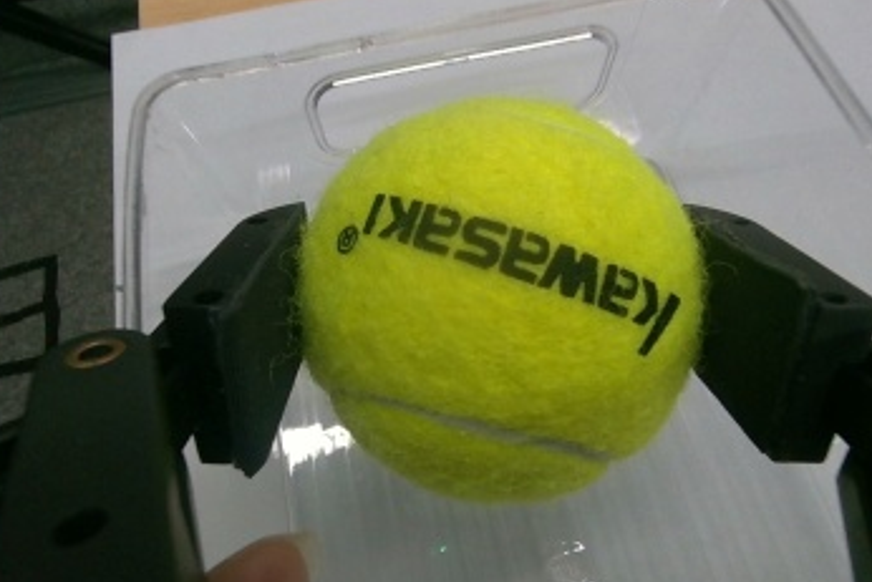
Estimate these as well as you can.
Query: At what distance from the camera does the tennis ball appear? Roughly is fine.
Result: 8 cm
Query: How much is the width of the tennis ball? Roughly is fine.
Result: 7 cm
